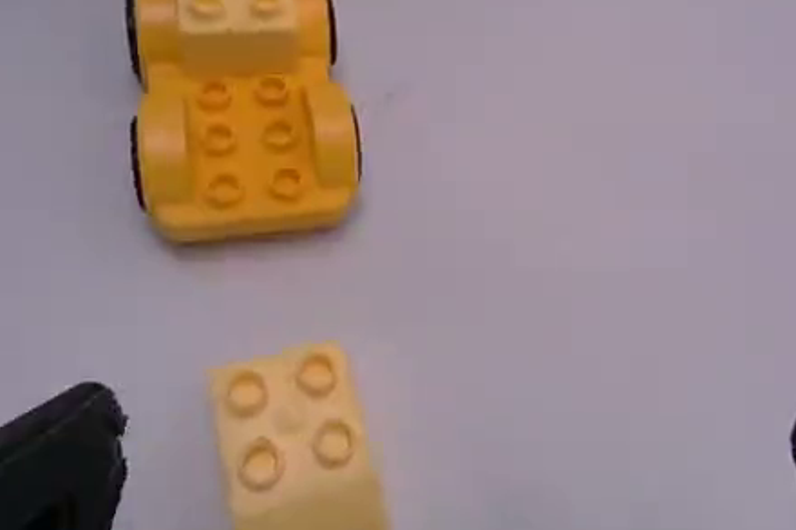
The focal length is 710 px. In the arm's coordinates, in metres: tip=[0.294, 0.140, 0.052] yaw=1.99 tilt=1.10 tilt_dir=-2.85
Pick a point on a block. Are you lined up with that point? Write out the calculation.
Block: at (304, 494)
Going straight down, the gripper lands at: (382, 524)
Offset right in the image: about -0.018 m
Offset up in the image: about 0.005 m
Image right, in the arm's axes = (cos(yaw), sin(yaw)) = (cos(1.99), sin(1.99)) = (-0.407, 0.913)
Image up, in the arm's axes = (-sin(yaw), cos(yaw)) = (-0.913, -0.407)
Move = offset right * image right + offset up * image up = -0.018 * (-0.407, 0.913) + 0.005 * (-0.913, -0.407) = (0.003, -0.018) m
Target = tip + move = (0.294, 0.140) + (0.003, -0.018) = (0.297, 0.122) m
Distance to move = sqrt(0.003^2 + (-0.018)^2) = 0.018 m
Lined up (within 0.02 m)? 0.018 < 0.02, so yes
